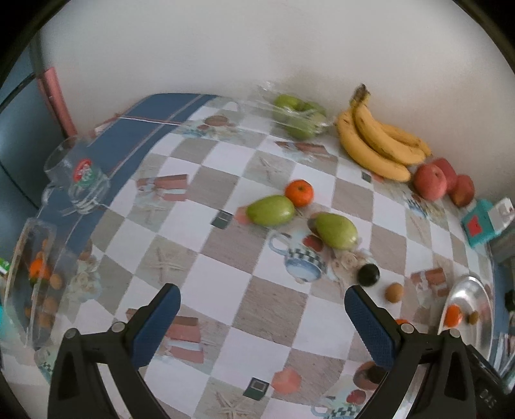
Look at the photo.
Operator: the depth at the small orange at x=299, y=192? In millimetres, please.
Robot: 241
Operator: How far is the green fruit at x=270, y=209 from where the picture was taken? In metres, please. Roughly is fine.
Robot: 0.22
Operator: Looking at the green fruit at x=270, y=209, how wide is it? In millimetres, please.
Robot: 36
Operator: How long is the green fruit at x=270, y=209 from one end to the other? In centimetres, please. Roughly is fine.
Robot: 6
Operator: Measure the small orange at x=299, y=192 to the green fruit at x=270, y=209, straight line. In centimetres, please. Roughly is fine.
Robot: 5
